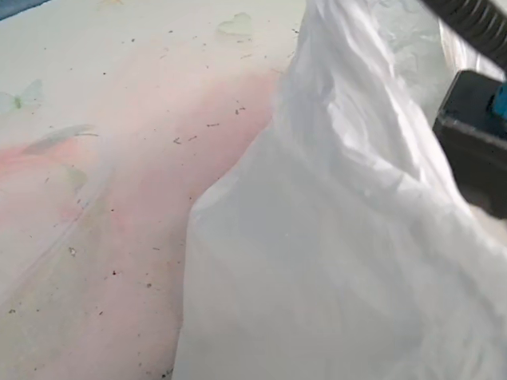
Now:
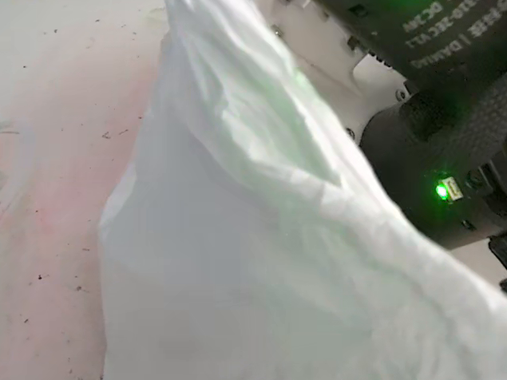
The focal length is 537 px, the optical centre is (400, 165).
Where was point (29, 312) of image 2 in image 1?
[103, 305]
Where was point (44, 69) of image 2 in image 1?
[122, 75]
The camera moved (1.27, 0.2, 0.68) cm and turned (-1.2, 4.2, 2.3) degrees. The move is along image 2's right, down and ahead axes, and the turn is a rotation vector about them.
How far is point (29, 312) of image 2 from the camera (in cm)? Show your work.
Match in image 1: (103, 305)
Lens distortion: small, but non-square pixels can throw off triangulation
Depth by eye ≈ 32.4 cm
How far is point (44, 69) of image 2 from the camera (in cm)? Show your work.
Match in image 1: (122, 75)
Lens distortion: small
Corrected for the turn = (122, 75) rotated by (1.2, -4.2, -2.3) degrees = (65, 72)
Shift in x = 65 − 44 = 21 px
Pixels from centre = 65 − 400 = -335 px
Depth = (focal length × move right − pixels from centre × move ahead) / shift = (537 × 1.27 − (-335) × 0.68) / 21 = (681.99 − (-227.8)) / 21 = 909.79 / 21 = 43.3 cm
